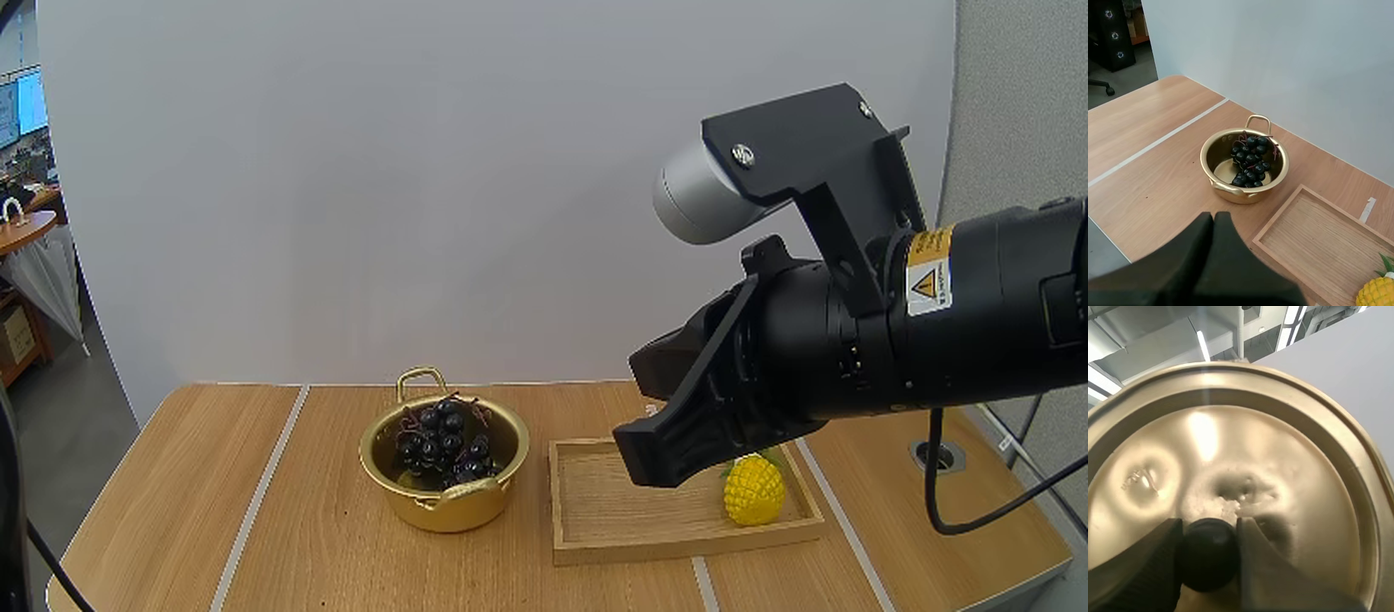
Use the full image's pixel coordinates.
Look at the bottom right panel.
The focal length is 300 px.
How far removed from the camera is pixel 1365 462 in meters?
0.13

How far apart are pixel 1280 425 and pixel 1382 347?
0.21 meters

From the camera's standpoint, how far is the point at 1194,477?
140mm

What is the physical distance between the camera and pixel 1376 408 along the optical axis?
28.1 cm

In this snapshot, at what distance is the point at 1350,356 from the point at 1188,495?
0.23 meters

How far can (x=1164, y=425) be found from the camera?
14.5cm

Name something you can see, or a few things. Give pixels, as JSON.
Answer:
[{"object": "gold lid", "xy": [1222, 453]}]

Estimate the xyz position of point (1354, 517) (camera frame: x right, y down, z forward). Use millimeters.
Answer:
(53, 27, 138)

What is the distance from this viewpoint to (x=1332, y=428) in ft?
0.45

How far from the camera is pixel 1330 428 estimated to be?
0.14 metres

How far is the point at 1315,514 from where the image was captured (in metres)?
0.14

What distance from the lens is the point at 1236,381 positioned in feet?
0.46

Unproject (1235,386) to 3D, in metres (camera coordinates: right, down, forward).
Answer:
(-0.003, -0.034, 0.140)
